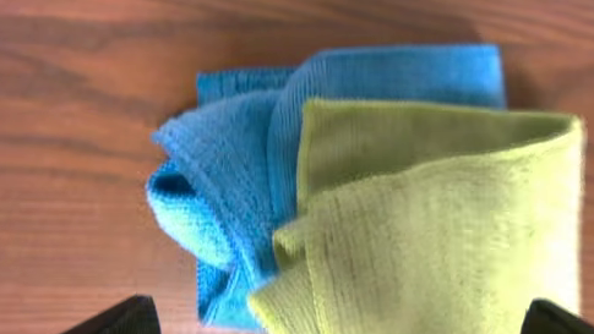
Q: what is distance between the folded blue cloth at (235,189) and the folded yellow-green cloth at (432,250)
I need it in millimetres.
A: 84
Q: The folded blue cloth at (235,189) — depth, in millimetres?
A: 171
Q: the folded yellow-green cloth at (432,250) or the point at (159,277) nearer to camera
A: folded yellow-green cloth at (432,250)
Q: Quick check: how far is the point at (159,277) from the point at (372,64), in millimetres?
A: 153
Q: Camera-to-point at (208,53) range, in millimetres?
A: 221
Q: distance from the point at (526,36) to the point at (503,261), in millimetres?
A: 148
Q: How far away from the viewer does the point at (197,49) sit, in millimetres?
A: 221
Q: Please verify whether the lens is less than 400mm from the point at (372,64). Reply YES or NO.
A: YES
